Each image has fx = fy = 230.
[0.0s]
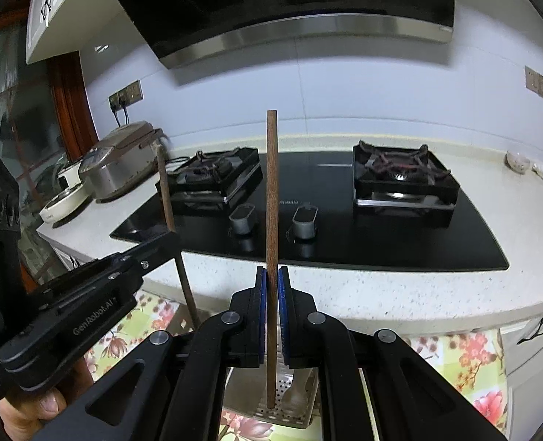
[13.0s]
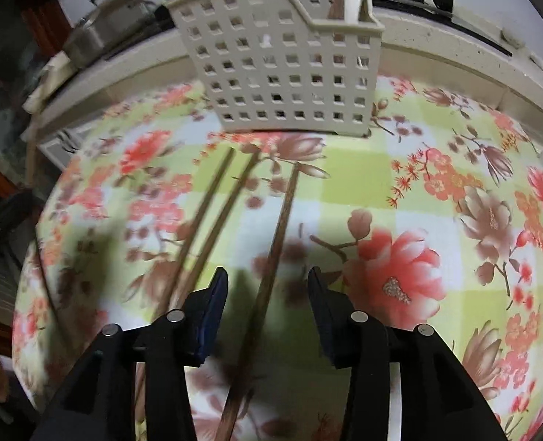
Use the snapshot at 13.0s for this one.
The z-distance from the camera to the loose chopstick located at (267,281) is 14 cm.
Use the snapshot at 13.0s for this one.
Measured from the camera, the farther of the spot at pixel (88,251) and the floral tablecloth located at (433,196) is the spot at pixel (88,251).
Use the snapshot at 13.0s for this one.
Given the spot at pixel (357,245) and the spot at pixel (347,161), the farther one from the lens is the spot at pixel (347,161).
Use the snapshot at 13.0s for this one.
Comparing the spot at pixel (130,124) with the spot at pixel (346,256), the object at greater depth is the spot at pixel (130,124).
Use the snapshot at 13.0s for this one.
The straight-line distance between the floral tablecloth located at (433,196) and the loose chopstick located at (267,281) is 15 cm.
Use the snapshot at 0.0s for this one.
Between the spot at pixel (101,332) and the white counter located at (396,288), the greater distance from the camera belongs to the white counter located at (396,288).
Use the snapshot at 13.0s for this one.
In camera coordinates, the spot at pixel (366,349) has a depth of 6 cm.
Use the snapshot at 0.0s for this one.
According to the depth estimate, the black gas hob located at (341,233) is 34 cm from the camera.
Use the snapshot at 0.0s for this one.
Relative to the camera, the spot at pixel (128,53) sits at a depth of 64 cm.
